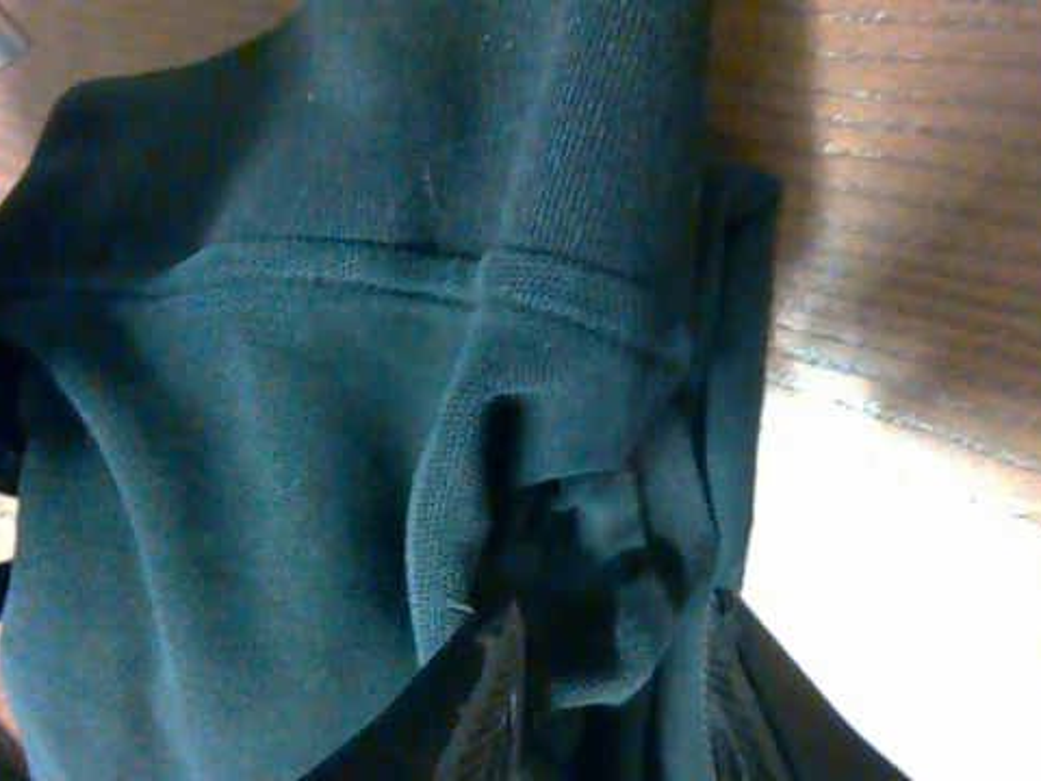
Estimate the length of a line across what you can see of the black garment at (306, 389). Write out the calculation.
Actual size: about 13.6 cm
Edges: (22, 389), (760, 389)
Size in the image = 760 - 22 = 738 px
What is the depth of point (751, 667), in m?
0.071
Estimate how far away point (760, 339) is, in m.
0.126
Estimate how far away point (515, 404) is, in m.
0.102
